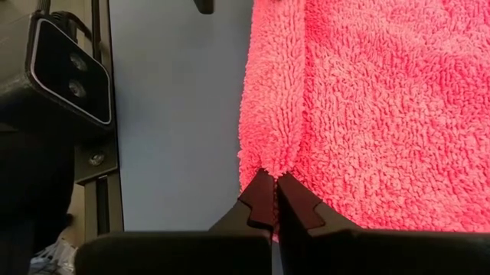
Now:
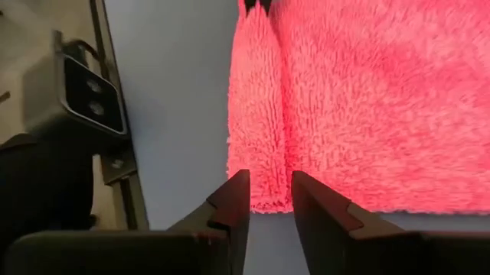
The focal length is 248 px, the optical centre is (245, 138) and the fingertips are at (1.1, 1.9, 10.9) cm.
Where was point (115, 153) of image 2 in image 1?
[95, 147]
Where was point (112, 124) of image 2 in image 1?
[96, 111]
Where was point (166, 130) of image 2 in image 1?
[159, 126]
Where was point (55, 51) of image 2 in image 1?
[36, 16]
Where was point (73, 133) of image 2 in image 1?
[41, 114]
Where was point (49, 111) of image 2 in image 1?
[12, 82]
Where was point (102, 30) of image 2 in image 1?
[101, 12]
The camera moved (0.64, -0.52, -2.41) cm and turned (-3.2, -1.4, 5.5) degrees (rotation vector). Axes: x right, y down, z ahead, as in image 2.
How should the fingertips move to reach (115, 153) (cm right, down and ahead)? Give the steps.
Match in image 1: (95, 147)
Lens distortion: small
With the camera's turn undone = (95, 147) rotated by (3.2, 1.4, -5.5) degrees = (104, 147)
Parallax in x = 104 − 115 = -11 px
Pixels from centre = 104 − 245 = -141 px
Depth = (focal length × move right − pixels from centre × move ahead) / parallax = (248 × 0.64 − (-141) × (-2.41)) / (-11) = (158.72 − 339.81) / (-11) = -181.09 / (-11) = 16.5 cm
Right of the camera = (x − centre x) × depth / focal length = (115 − 245) × 16.5 / 248 = -8.6 cm
Down from the camera = (y − centre y) × depth / focal length = (153 − 138) × 16.5 / 248 = 1.0 cm
Offset = (right, down, depth) − fingertips = (-8.6, 1.0, 16.5) − (1.1, 1.9, 10.9) = (-9.7, -0.9, 5.6) cm
If I closed now, would that point be between the fingertips? no
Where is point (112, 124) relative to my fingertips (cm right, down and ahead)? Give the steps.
Match in image 1: (96, 111)
Lens distortion: small
With the camera's turn undone = (96, 111) rotated by (3.2, 1.4, -5.5) degrees = (101, 111)
Parallax in y = 111 − 124 = -13 px
Pixels from centre = 111 − 138 = -27 px
Depth = (focal length × move down − pixels from centre × move ahead) / parallax = (248 × (-0.52) − (-27) × (-2.41)) / (-13) = (-128.96 − 65.07) / (-13) = -194.03 / (-13) = 14.9 cm
Right of the camera = (x − centre x) × depth / focal length = (112 − 245) × 14.9 / 248 = -8.0 cm
Down from the camera = (y − centre y) × depth / focal length = (124 − 138) × 14.9 / 248 = -0.8 cm
Offset = (right, down, depth) − fingertips = (-8.0, -0.8, 14.9) − (1.1, 1.9, 10.9) = (-9.1, -2.7, 4.0) cm
If I closed now, would that point be between the fingertips? no
